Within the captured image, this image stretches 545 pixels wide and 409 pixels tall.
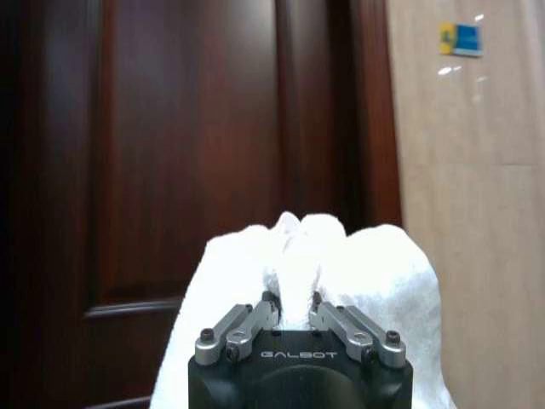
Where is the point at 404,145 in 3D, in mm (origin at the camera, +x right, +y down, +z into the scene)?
(292, -108, 634)

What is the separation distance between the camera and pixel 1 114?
1.650ft

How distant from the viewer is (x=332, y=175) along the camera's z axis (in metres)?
0.701

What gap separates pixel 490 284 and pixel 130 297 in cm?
81.2

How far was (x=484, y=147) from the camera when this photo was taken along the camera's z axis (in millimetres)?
668

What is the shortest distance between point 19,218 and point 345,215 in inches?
26.37

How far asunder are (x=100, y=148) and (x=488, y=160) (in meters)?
0.912

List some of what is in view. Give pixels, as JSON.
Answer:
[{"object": "towel", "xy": [306, 263]}]

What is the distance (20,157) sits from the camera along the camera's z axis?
50.6 centimetres

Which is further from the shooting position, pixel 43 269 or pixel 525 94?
pixel 525 94

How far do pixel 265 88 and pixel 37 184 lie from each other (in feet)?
1.689

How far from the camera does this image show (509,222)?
2.151ft

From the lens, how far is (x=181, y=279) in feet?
2.067

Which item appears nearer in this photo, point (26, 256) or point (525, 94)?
point (26, 256)

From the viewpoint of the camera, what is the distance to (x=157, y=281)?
62.2 centimetres

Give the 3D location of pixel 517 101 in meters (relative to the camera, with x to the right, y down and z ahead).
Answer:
(0.607, -0.201, 0.697)

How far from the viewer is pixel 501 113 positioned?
68.7 cm
